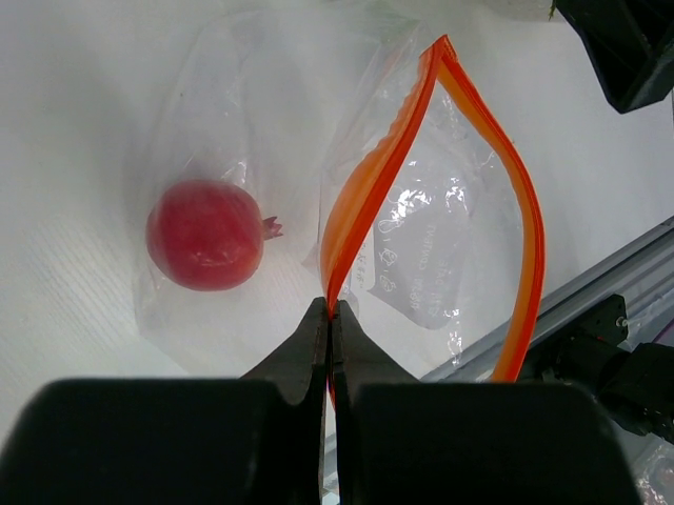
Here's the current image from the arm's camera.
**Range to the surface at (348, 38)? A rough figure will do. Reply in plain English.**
Roughly 13 inches from the viewpoint.

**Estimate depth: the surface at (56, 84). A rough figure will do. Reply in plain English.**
Maybe 10 inches.

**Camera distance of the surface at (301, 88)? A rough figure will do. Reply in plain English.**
13 inches.

